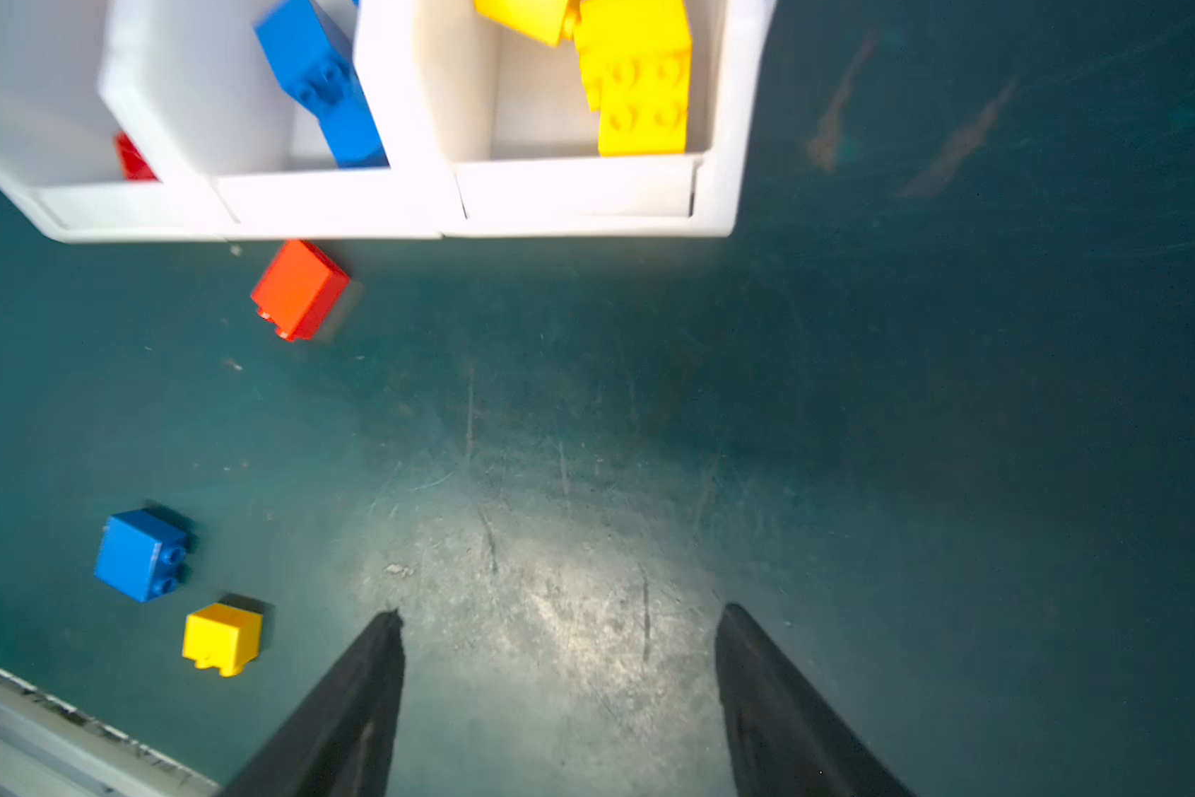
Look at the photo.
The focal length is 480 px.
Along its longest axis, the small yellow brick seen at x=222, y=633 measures 3.6 cm.
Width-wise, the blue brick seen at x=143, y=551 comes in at 4.7 cm.
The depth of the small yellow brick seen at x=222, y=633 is 23.3 cm.
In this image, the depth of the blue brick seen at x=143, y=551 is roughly 25.0 cm.
